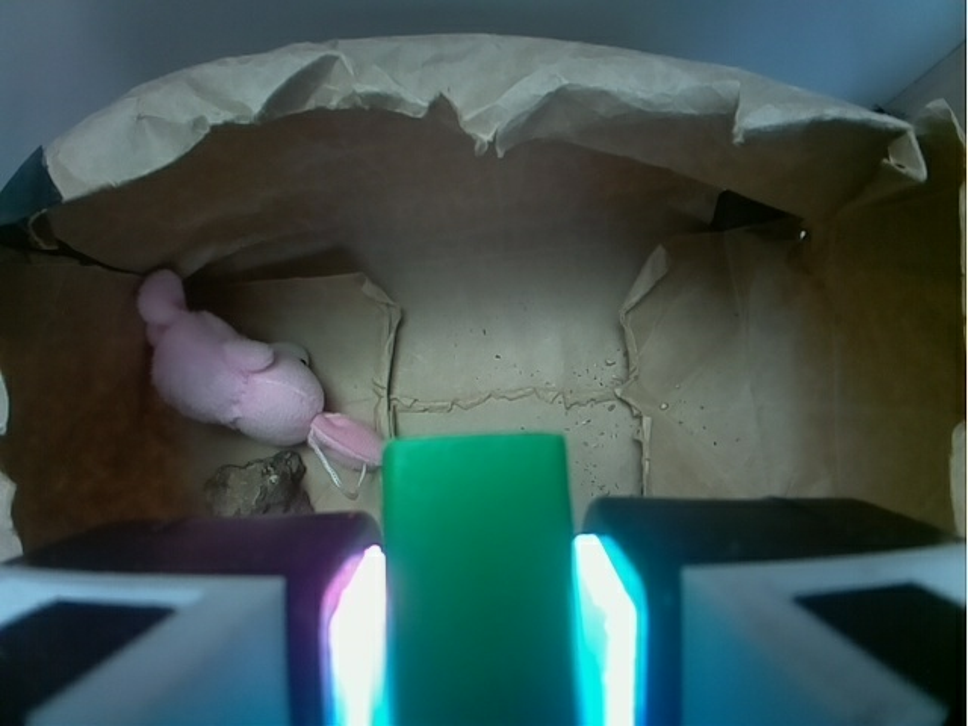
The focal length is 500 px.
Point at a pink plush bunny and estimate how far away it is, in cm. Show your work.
Location: (236, 381)
Endpoints: (147, 323), (367, 467)
Size in the image = sqrt((367 - 147)^2 + (467 - 323)^2) = 263 px
Actual size ≈ 10.1 cm
Distance = focal length * actual size / size in the image = 500 * 10.1 / 263 = 19.2 cm
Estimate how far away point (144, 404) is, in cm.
19.8
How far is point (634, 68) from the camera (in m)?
0.10
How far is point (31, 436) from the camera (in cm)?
14.7
